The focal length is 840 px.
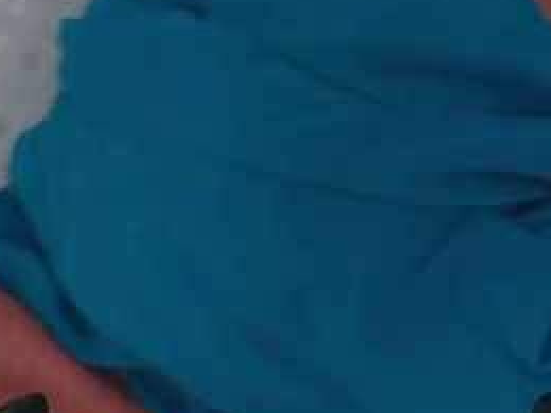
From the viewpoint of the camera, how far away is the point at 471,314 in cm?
21.0

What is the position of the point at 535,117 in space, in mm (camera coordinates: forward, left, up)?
(209, -64, 22)

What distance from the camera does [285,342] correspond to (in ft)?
0.725

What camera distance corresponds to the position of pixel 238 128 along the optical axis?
0.204 m

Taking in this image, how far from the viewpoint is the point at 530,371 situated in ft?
0.685

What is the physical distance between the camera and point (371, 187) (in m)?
0.206

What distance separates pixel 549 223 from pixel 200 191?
0.291 ft

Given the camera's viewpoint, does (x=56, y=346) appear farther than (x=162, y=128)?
Yes

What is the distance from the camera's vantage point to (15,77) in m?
0.235

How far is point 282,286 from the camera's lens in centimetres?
21.7

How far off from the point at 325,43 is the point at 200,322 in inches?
3.13

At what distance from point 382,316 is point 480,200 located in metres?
0.038

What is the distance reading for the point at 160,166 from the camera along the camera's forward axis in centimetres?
21.2

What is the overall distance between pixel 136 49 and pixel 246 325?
7.5cm

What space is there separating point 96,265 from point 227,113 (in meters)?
0.057

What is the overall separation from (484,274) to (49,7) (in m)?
0.138

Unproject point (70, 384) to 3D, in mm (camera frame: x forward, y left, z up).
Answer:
(236, 59, -51)

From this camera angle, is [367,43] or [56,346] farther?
[56,346]

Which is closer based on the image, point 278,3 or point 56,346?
point 278,3

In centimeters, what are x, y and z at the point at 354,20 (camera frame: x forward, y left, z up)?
(20.3, -1.9, 4.3)

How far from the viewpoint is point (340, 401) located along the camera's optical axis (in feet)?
0.730
